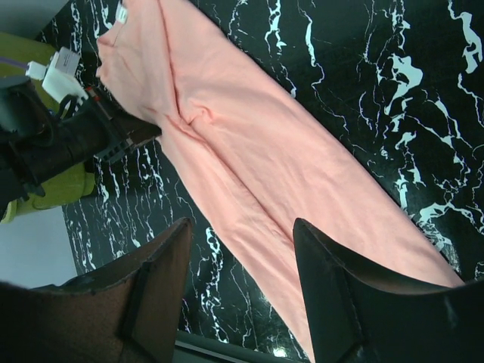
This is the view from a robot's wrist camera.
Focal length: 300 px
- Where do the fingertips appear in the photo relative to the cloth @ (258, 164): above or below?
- In the photo, the fingertips are below the cloth @ (258, 164).
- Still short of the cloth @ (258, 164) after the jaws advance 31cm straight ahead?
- nope
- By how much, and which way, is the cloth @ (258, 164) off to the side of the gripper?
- Around 20mm right.
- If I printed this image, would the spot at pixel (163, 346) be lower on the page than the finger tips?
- Yep.
